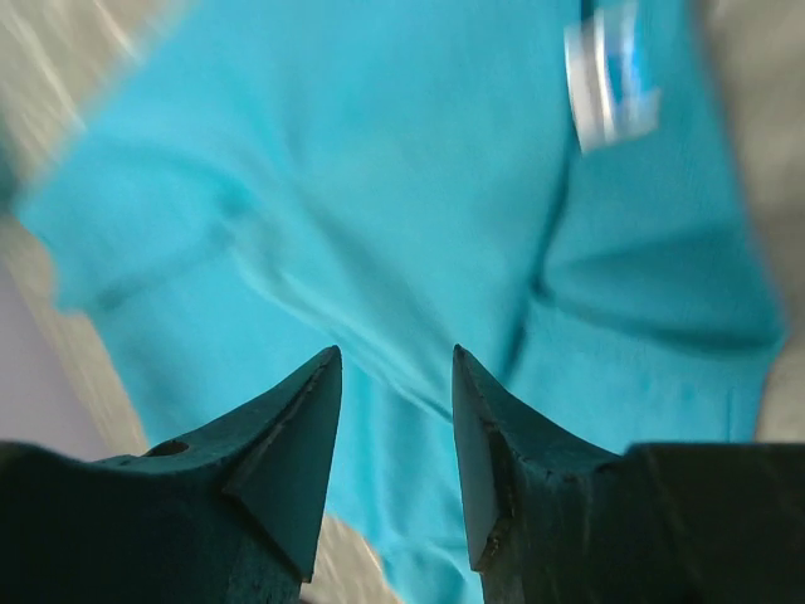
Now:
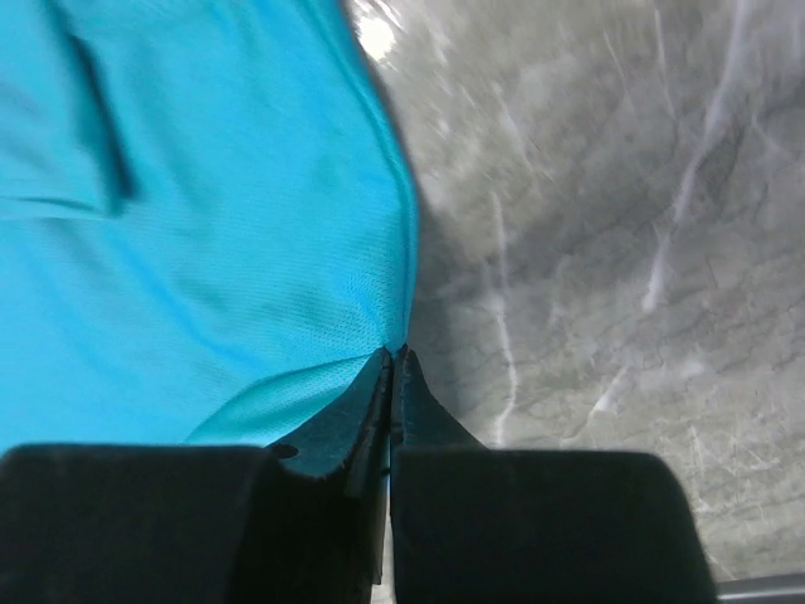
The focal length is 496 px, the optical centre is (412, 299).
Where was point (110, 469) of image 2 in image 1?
on the gripper
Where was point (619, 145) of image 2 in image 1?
out of view
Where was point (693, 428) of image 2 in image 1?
out of view
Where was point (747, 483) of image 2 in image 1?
out of view
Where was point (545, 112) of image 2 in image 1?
out of view
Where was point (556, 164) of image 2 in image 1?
out of view
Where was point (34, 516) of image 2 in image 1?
on the gripper
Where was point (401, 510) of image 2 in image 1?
on the gripper
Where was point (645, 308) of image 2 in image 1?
out of view
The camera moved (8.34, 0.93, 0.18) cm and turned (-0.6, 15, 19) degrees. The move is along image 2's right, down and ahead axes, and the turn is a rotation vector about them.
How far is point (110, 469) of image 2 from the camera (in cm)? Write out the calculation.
Match in image 1: it moves with the camera, so can't triangulate
Depth by eye ≈ 3.3 cm
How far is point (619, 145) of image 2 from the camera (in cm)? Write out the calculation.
Match in image 1: out of view, so can't triangulate
Depth by eye ≈ 12.4 cm
